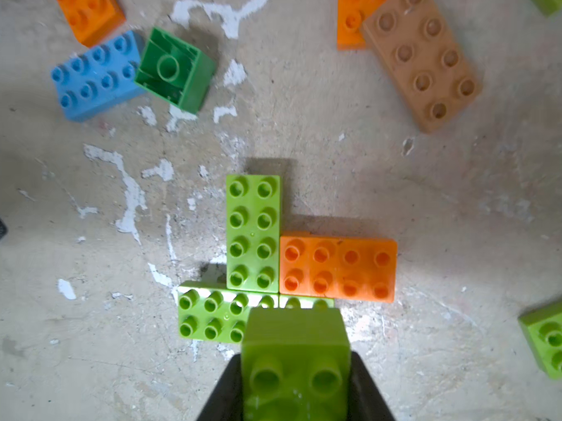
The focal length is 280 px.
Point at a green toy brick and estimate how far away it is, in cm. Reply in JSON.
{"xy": [252, 233], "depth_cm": 16.0}
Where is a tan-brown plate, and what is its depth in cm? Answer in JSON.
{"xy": [422, 54], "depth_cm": 13.9}
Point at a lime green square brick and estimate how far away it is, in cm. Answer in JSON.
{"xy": [295, 385], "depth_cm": 7.9}
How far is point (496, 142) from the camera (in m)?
0.153
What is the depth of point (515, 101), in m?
0.150
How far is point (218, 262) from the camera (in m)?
0.187
